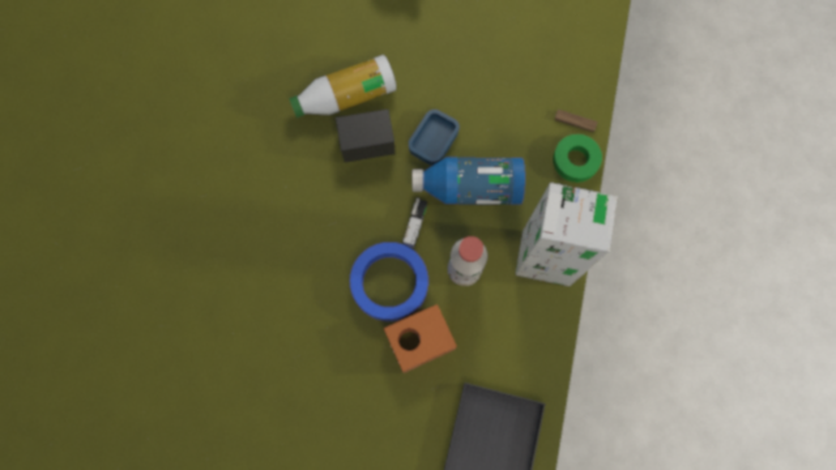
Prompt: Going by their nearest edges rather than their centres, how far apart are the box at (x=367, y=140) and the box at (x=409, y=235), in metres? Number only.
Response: 0.08

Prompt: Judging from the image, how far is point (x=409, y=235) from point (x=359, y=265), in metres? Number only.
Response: 0.08

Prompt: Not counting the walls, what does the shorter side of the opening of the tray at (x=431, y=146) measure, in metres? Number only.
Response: 0.04

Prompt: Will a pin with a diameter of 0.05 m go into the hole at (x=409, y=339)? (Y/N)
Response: N

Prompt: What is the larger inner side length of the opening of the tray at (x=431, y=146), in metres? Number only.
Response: 0.06

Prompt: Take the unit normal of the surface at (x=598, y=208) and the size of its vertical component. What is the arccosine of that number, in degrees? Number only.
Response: 0

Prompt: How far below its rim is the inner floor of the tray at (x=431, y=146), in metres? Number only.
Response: 0.01

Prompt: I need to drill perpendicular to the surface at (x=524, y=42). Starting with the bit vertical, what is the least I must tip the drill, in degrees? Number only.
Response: 0

